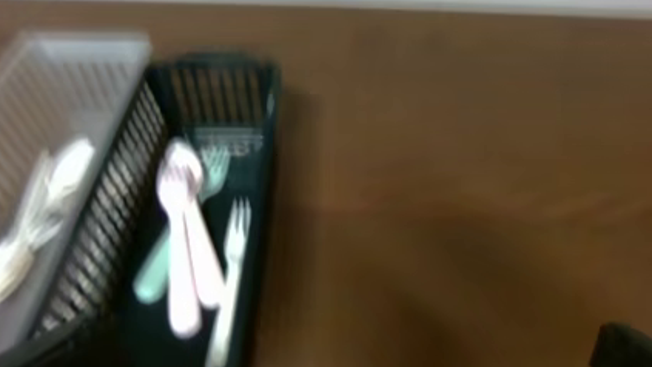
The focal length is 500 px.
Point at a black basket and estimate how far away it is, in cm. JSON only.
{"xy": [207, 96], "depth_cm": 47.4}
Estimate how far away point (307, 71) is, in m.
0.584
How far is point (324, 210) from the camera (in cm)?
45.3
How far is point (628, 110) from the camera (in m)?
0.549
